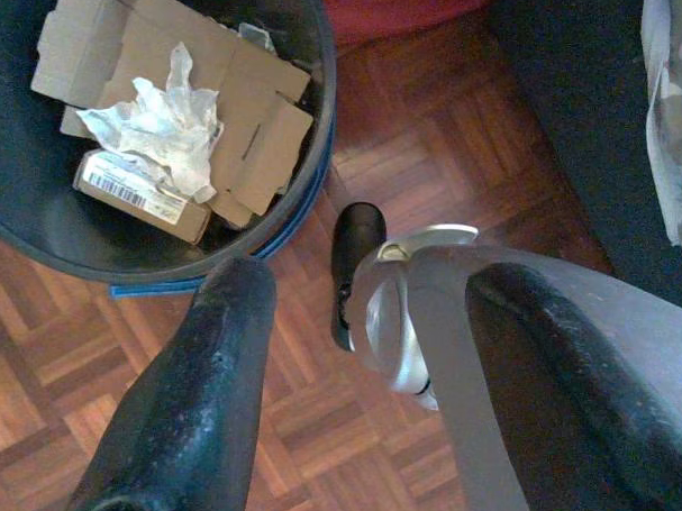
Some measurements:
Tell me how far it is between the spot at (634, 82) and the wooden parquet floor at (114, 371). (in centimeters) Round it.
about 70 cm
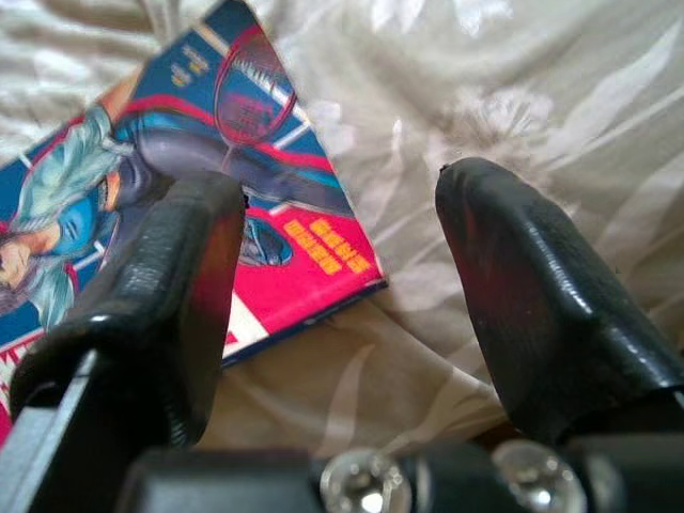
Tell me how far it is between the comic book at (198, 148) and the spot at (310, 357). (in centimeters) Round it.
about 11 cm
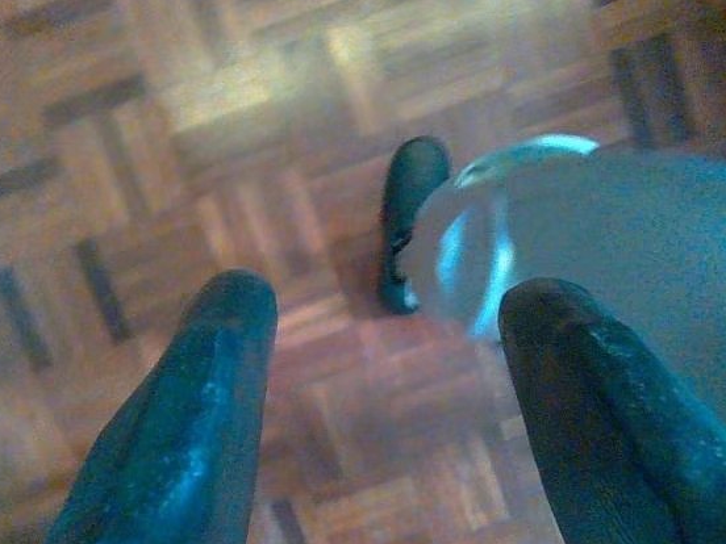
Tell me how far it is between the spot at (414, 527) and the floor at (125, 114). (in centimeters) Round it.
about 62 cm
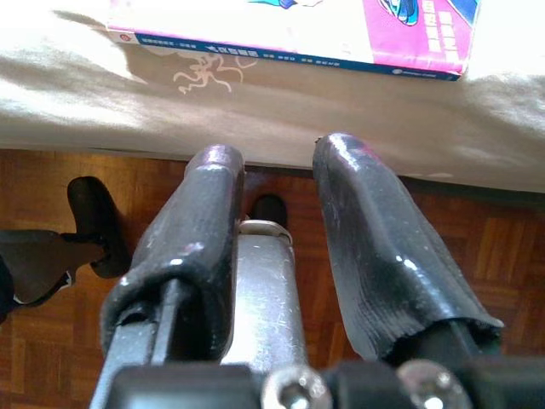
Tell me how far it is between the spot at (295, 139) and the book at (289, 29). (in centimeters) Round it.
about 8 cm
